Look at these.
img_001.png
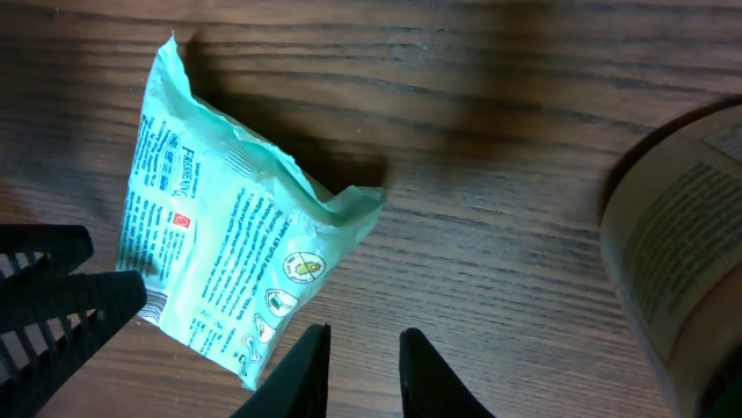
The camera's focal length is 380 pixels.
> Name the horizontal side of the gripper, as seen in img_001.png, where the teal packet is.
left
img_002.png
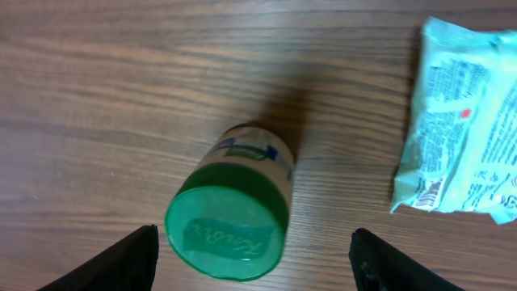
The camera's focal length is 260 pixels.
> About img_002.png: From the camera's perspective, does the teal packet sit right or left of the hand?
right
